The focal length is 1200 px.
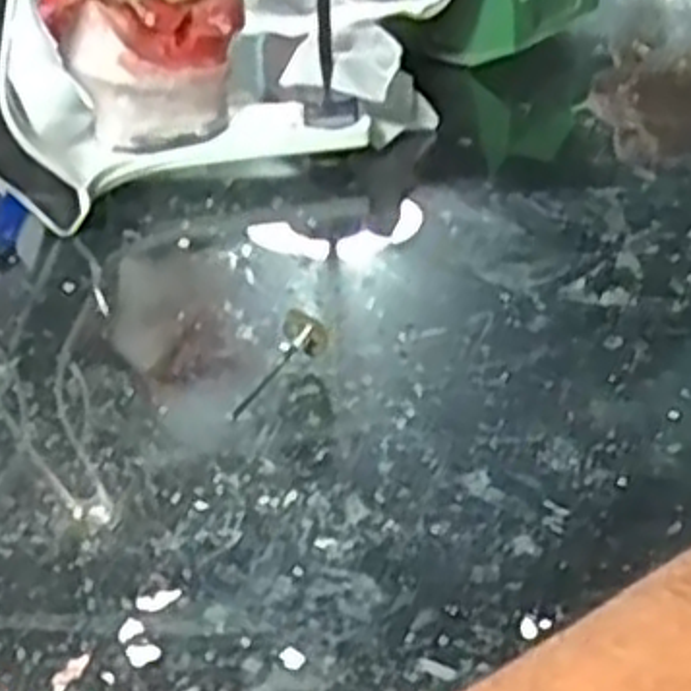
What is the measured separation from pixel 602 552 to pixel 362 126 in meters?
0.285

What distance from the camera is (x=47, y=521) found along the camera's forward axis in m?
0.359

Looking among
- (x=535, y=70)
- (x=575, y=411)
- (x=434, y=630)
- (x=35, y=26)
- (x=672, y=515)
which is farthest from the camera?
(x=535, y=70)

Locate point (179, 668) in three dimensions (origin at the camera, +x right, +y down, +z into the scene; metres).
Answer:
(-0.042, 0.083, 0.308)

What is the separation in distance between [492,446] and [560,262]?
0.127m

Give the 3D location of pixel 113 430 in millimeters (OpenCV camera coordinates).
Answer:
(-76, 28, 397)

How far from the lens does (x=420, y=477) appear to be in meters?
0.372

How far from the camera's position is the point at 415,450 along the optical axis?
383mm

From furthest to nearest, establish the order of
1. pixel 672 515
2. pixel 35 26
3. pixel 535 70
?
pixel 535 70 → pixel 35 26 → pixel 672 515

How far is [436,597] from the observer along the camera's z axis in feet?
1.072

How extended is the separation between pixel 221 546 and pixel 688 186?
30.6 centimetres

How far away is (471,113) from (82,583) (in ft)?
1.482

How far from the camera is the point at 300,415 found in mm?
402

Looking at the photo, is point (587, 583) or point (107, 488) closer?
point (587, 583)

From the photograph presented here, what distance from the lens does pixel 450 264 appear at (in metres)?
0.494

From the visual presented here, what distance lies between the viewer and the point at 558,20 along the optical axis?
738 millimetres

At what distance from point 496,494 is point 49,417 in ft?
0.497

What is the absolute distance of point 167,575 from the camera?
338 millimetres

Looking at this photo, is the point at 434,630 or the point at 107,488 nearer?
the point at 434,630

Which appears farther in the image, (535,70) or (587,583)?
(535,70)

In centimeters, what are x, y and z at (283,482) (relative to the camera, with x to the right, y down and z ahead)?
(-1.9, 4.3, 37.3)

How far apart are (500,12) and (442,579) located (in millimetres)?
419

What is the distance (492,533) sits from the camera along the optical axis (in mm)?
348
